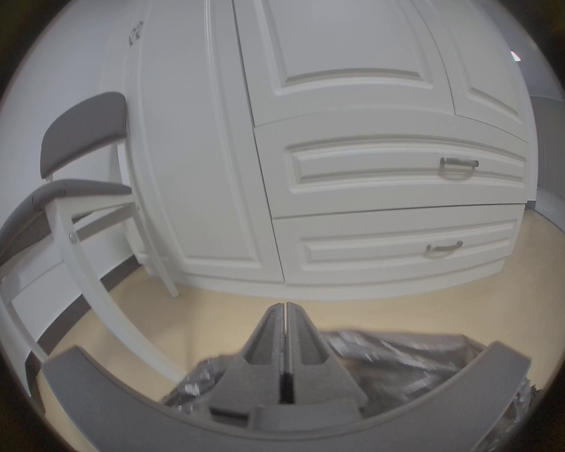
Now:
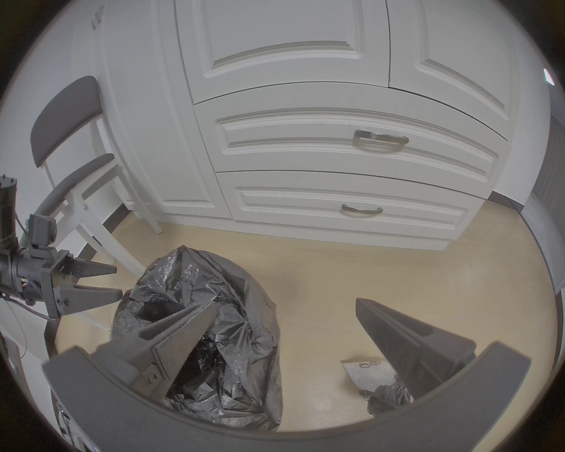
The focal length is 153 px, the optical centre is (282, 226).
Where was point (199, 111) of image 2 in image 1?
[261, 136]
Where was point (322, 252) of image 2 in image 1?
[401, 309]
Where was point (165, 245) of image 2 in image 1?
[181, 312]
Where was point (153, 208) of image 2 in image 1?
[171, 265]
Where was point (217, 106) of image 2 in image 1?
[288, 131]
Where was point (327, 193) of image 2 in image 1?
[413, 234]
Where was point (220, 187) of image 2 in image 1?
[275, 240]
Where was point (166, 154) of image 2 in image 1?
[202, 194]
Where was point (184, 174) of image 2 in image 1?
[223, 222]
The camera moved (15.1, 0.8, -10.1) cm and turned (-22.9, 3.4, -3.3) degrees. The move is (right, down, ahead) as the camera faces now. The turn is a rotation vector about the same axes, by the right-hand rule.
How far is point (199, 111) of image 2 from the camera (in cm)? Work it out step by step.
Match in image 1: (261, 136)
Lens distortion: too large to triangulate
Depth: about 26.9 cm
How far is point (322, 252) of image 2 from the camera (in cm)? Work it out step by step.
Match in image 1: (401, 309)
Lens distortion: too large to triangulate
Depth: about 48.7 cm
